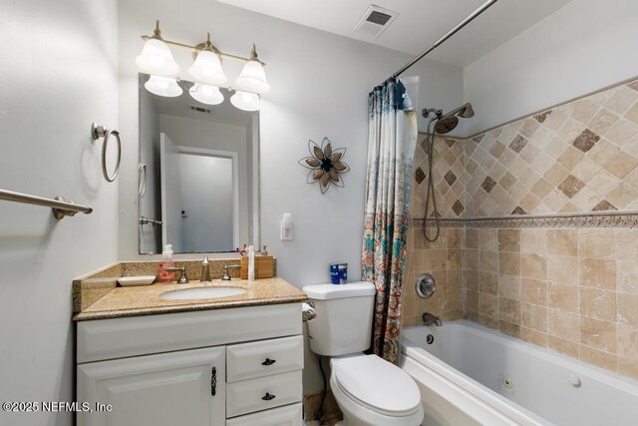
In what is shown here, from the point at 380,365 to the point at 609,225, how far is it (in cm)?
139

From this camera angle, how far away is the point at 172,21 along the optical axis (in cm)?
159

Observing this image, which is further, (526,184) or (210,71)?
(526,184)

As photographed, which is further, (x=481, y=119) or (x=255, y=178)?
(x=481, y=119)

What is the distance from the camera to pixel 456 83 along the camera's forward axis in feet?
7.84

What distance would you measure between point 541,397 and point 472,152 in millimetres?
1672

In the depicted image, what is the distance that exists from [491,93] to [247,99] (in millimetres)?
1801

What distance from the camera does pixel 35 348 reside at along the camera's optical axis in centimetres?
74

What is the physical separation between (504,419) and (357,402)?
60 cm

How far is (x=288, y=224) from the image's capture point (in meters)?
1.77

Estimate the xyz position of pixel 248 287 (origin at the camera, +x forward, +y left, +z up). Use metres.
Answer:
(1.42, 0.35, -0.37)

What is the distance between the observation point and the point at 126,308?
100 centimetres

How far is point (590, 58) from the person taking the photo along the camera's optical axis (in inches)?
62.7

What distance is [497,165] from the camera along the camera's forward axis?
82.0 inches

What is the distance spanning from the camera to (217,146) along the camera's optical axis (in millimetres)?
1710

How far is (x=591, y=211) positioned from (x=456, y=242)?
870 mm

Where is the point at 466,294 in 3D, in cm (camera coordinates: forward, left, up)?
(230, -118, -65)

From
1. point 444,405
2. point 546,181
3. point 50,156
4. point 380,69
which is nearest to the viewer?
point 50,156

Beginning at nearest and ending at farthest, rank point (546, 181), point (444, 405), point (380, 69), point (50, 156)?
point (50, 156), point (444, 405), point (546, 181), point (380, 69)

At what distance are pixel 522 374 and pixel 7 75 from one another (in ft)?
8.45

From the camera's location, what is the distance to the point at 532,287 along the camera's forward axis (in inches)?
72.2

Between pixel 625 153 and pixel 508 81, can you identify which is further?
pixel 508 81

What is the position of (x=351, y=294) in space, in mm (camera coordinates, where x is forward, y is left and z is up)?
(1691, -191, -481)
